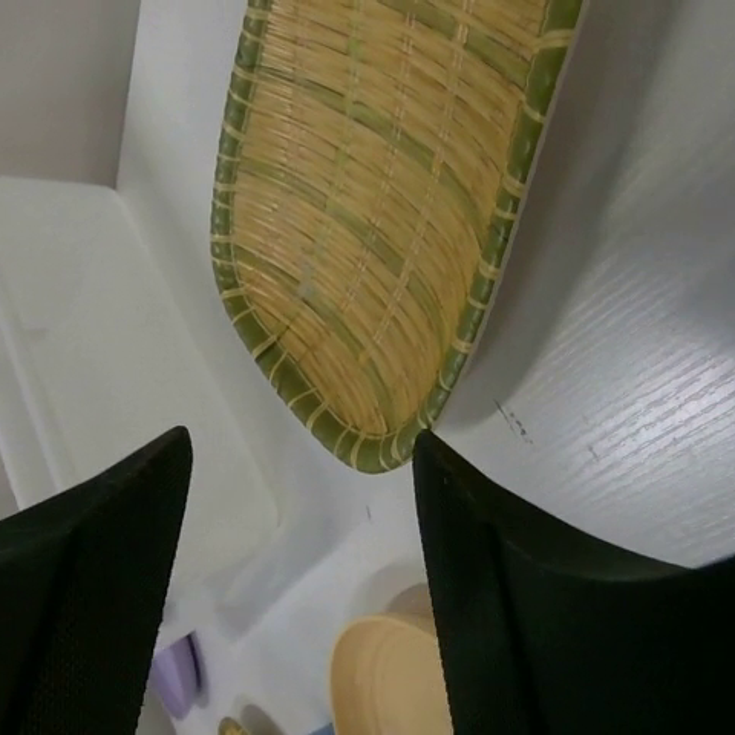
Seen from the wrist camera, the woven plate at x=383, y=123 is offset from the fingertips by 2.7 cm to the right.
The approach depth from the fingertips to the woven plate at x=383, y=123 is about 13.1 cm.
